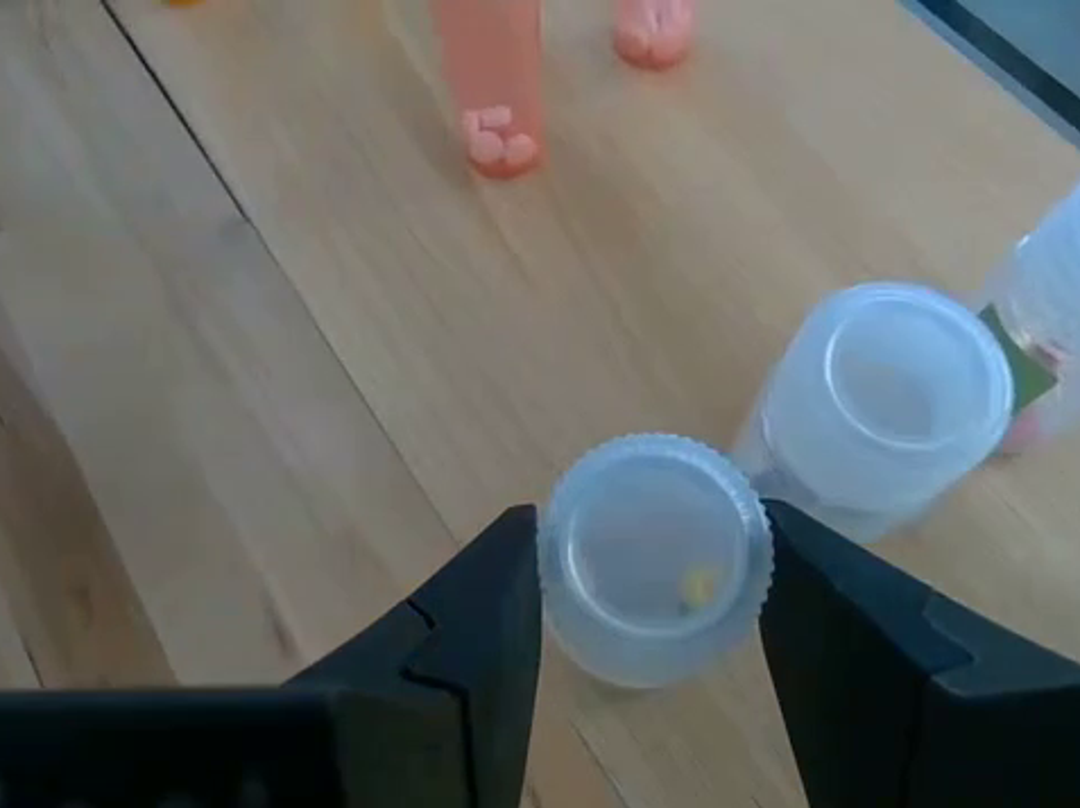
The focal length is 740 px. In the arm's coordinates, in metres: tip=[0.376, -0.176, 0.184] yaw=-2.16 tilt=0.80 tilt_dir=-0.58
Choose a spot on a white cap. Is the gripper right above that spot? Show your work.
White cap: at (653, 557)
Going straight down, the gripper lands at: (653, 534)
Error right in the picture ≈ -0.001 m
Error up in the picture ≈ -0.006 m
Picture right, in the arm's axes = (cos(yaw), sin(yaw)) = (cos(-2.16), sin(-2.16)) = (-0.556, -0.831)
Picture up, in the arm's axes = (-sin(yaw), cos(yaw)) = (0.831, -0.556)
Move = error right * picture right + error up * picture up = -0.001 * (-0.556, -0.831) + (-0.006) * (0.831, -0.556) = (-0.004, 0.004) m
Goal = tip + move = (0.376, -0.176) + (-0.004, 0.004) = (0.372, -0.172) m
Distance to move = sqrt((-0.004)^2 + 0.004^2) = 0.006 m
Lined up (within 0.02 m)? 0.006 < 0.02, so yes
